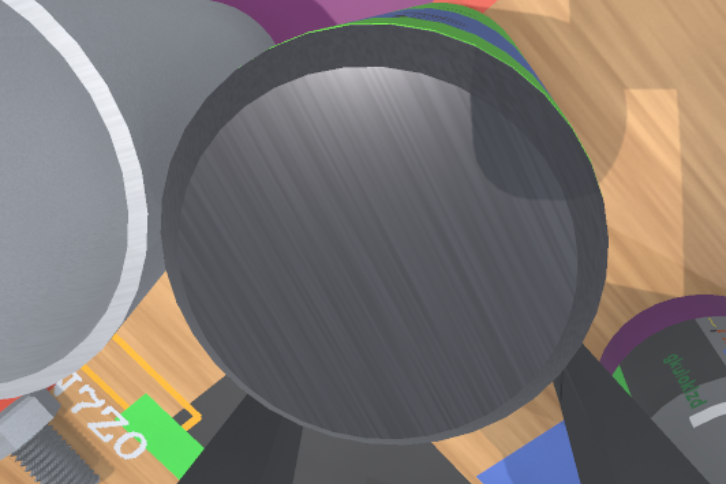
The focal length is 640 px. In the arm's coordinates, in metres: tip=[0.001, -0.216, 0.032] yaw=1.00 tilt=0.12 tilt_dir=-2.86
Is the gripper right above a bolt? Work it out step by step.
Bolt: pixel (38, 447)
Spot straight below the gripper: (439, 269)
Offset right in the image ≈ -0.147 m
Offset up in the image ≈ -0.063 m
Image right, in the arm's axes = (cos(yaw), sin(yaw)) = (cos(1.00), sin(1.00)) = (0.540, 0.841)
Image up, in the arm's axes = (-sin(yaw), cos(yaw)) = (-0.841, 0.540)
Move = offset right × image right + offset up × image up = -0.147 × (0.540, 0.841) + (-0.063) × (-0.841, 0.540) = (-0.026, -0.158) m
Goal = tip + move = (0.001, -0.216) + (-0.026, -0.158) = (-0.025, -0.374) m
Length of the move = √((-0.026)² + (-0.158)²) = 0.160 m
Lined up (within 0.02 m)? 0.160 ≥ 0.02, so no
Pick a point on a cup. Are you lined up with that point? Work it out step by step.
Cup: pixel (71, 153)
Spot straight below the gripper: (439, 269)
Offset right in the image ≈ -0.095 m
Offset up in the image ≈ 0.052 m
Image right, in the arm's axes = (cos(yaw), sin(yaw)) = (cos(1.00), sin(1.00)) = (0.540, 0.841)
Image up, in the arm's axes = (-sin(yaw), cos(yaw)) = (-0.841, 0.540)
Move = offset right × image right + offset up × image up = -0.095 × (0.540, 0.841) + 0.052 × (-0.841, 0.540) = (-0.095, -0.052) m
Goal = tip + move = (0.001, -0.216) + (-0.095, -0.052) = (-0.094, -0.268) m
Length of the move = √((-0.095)² + (-0.052)²) = 0.108 m
Lined up (within 0.02 m)? 0.108 ≥ 0.02, so no
